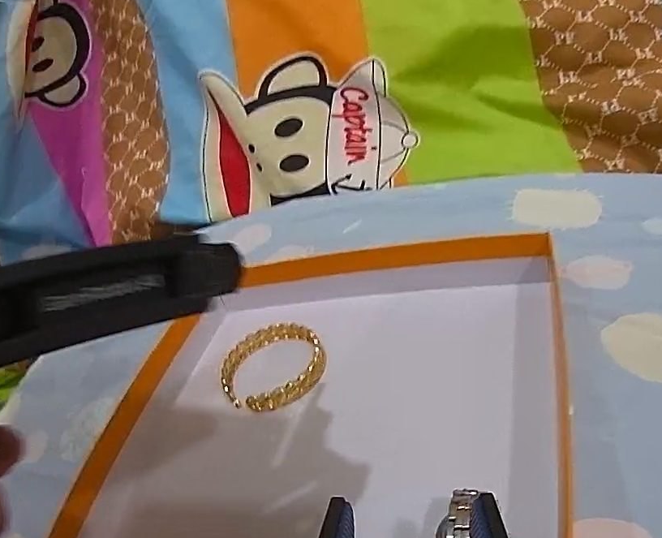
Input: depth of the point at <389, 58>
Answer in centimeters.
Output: 44.8
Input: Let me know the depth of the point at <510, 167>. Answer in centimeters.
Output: 41.4
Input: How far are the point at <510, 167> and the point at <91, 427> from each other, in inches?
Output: 15.0
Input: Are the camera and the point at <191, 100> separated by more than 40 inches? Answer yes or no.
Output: No.
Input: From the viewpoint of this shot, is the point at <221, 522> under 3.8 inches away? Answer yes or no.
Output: No.
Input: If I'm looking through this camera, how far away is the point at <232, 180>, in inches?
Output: 19.8
